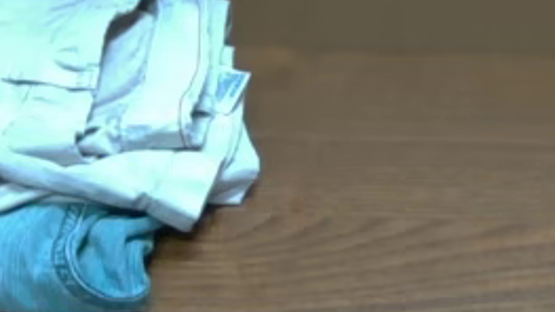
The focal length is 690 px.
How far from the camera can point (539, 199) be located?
41.1 centimetres

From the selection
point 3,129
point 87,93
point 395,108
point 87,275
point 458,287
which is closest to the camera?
point 87,275

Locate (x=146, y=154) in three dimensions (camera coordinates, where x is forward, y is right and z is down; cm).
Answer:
(38.0, -7.0, -0.1)

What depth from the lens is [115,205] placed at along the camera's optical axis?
355 millimetres

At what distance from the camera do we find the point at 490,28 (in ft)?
1.925

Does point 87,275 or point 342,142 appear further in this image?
point 342,142

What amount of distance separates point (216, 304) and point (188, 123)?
0.104m

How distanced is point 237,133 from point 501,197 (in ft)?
0.558

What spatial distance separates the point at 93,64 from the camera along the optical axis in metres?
0.425

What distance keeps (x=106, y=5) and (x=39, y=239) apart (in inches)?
7.51

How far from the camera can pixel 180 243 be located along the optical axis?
38.9 centimetres

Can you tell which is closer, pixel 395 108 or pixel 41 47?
pixel 41 47

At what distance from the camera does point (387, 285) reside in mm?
352

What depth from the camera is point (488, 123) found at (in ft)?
1.615

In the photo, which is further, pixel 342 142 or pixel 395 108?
pixel 395 108

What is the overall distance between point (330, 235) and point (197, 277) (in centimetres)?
7.8

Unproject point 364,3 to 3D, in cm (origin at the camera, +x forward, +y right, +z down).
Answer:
(58.5, 7.5, -13.2)

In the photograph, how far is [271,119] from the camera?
505mm

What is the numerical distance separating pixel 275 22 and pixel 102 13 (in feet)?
0.616

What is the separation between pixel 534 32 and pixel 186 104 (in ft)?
1.127

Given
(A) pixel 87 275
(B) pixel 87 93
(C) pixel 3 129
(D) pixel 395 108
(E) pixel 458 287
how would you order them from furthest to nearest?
(D) pixel 395 108 > (B) pixel 87 93 > (C) pixel 3 129 > (E) pixel 458 287 > (A) pixel 87 275

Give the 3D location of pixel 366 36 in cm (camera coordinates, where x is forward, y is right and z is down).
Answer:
(60.5, 8.0, -10.6)

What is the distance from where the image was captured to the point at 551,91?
532mm
